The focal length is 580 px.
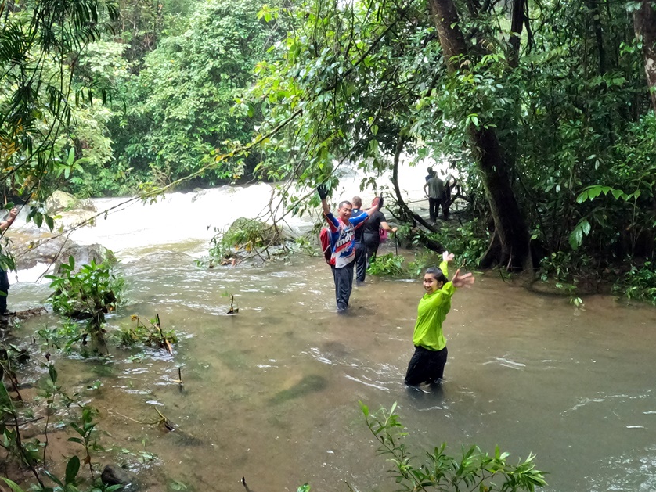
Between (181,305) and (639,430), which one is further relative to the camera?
(181,305)

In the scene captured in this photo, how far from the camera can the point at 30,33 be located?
153 inches

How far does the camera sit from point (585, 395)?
5.70 m

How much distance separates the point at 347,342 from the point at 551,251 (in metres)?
4.56

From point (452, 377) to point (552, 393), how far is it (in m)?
0.99

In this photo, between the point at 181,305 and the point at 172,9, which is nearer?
the point at 181,305

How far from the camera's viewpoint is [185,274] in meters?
11.1

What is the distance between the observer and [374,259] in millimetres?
11088

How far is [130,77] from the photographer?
2475 cm

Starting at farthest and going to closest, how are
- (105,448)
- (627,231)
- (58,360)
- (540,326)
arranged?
1. (627,231)
2. (540,326)
3. (58,360)
4. (105,448)

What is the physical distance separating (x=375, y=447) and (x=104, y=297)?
3.96 meters

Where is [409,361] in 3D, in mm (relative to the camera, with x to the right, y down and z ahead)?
(880, 1245, 6284)

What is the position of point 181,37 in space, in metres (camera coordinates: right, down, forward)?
(-6.05, -8.62, 24.14)

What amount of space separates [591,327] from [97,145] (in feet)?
58.6

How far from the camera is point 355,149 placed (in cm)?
958

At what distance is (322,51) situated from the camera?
7.39 m

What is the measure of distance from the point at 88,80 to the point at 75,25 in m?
1.11

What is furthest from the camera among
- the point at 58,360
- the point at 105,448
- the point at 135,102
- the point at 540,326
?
the point at 135,102

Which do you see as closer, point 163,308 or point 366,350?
point 366,350

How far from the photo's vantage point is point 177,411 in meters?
5.24

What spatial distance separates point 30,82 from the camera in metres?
3.69

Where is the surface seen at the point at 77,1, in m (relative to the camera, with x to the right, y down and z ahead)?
(-1.59, -1.55, 3.71)

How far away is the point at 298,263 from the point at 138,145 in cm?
1536
